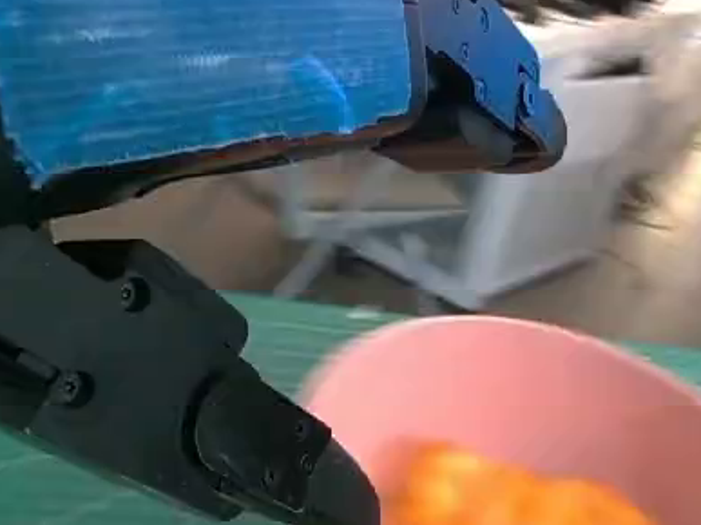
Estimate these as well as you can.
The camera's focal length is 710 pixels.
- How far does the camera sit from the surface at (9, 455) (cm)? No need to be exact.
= 33
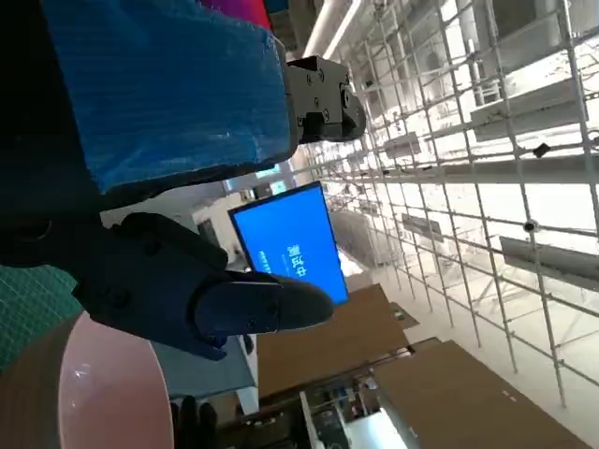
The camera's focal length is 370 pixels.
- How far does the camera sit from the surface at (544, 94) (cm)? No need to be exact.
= 247
